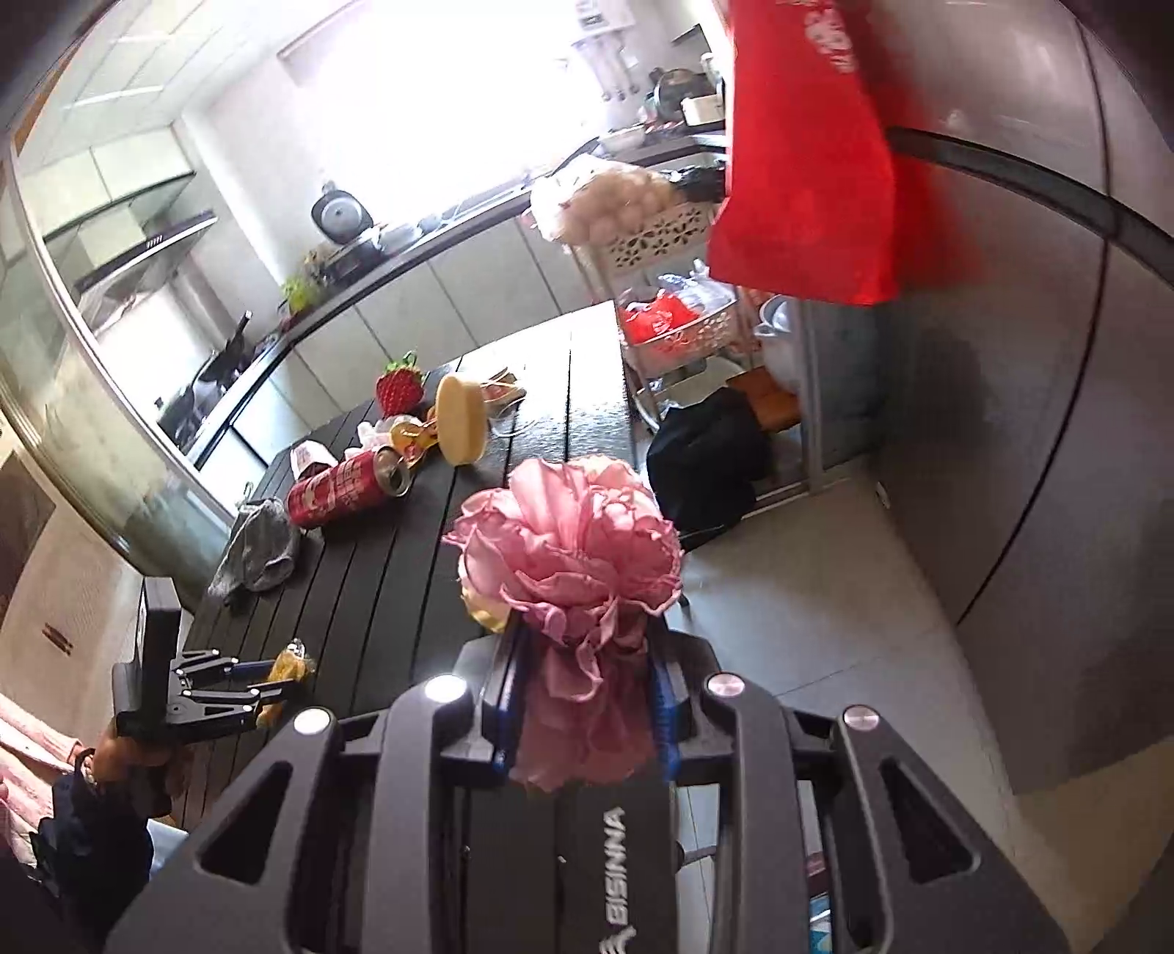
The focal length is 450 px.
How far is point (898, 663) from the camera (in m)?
0.701
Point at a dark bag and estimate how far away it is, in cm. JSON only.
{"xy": [705, 456], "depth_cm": 100.3}
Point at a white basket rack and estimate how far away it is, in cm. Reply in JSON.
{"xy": [661, 228], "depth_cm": 82.8}
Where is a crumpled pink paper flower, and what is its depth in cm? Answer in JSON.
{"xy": [569, 544], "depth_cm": 11.1}
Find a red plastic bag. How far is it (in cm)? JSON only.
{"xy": [808, 147], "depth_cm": 43.1}
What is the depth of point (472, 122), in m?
1.575
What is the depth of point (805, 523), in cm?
101.1
